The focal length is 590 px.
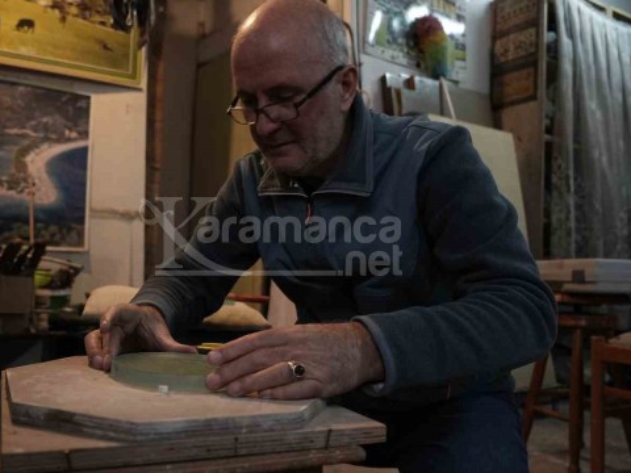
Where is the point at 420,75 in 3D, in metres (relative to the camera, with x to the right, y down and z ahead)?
(0.69, -1.07, 3.95)

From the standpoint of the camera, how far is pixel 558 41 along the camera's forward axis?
13.9 ft

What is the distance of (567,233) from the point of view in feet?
13.7

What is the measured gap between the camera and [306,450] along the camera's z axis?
2.31 feet

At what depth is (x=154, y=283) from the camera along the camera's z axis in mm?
1358

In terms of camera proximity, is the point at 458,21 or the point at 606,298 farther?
the point at 458,21

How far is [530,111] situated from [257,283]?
2239mm

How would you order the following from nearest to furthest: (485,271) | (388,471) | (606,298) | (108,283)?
(485,271) → (388,471) → (606,298) → (108,283)

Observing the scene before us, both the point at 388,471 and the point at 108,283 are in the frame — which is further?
the point at 108,283

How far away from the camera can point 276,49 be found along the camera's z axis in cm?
119

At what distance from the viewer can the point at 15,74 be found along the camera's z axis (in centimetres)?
339

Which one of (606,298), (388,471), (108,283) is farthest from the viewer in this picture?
(108,283)

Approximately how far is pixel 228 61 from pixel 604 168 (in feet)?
9.42

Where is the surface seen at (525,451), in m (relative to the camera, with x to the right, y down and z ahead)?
(0.40, 0.41, 1.15)

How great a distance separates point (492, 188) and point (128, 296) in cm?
233

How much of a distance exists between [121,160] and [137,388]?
124 inches

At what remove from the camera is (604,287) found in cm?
306

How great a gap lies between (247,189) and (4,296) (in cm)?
193

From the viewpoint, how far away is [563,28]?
4.21 meters

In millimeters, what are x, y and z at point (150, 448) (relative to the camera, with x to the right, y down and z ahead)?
(-180, 232, 630)

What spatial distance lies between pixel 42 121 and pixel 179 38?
170 cm

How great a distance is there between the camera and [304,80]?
1.22 meters

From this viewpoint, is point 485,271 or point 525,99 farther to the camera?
point 525,99
